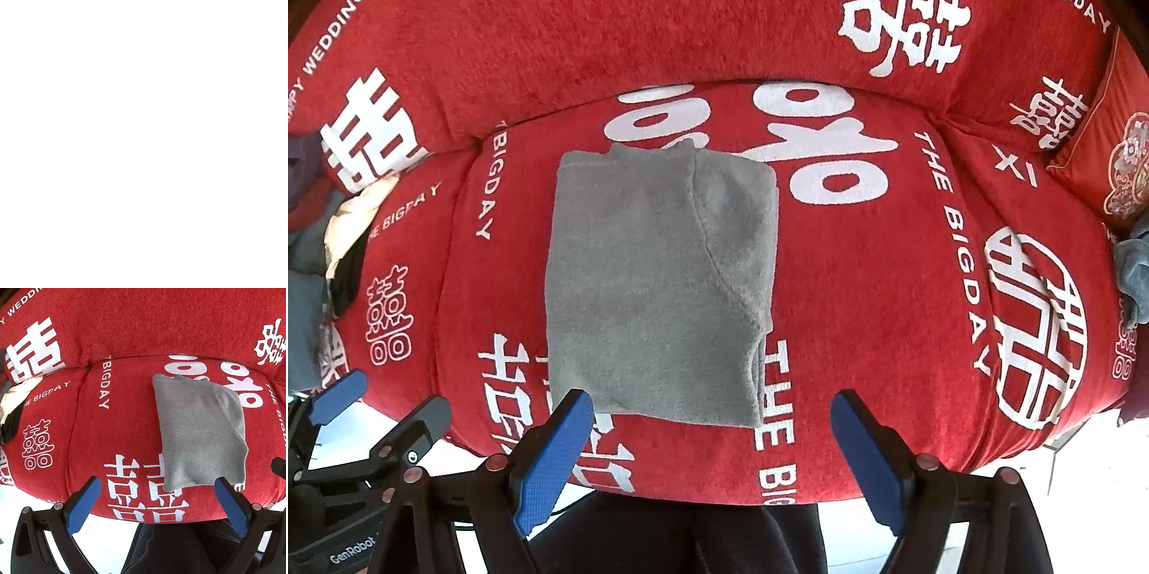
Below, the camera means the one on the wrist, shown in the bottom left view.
range to the red sofa seat @ (116, 428) (centimeters): 36.0
the grey garment @ (200, 431) distance to camera (centimeters): 27.4
range to the sofa backrest @ (156, 325) (centimeters): 28.8
the surface at (227, 528) observed depth (centimeters): 28.7
closer to viewer the surface at (191, 428) vs the surface at (107, 469): surface at (191, 428)
the surface at (153, 374) compared to the surface at (196, 435), nearer: surface at (196, 435)
the surface at (203, 513) z-depth (centimeters): 29.9
measured depth of the surface at (122, 364) (centimeters): 42.6
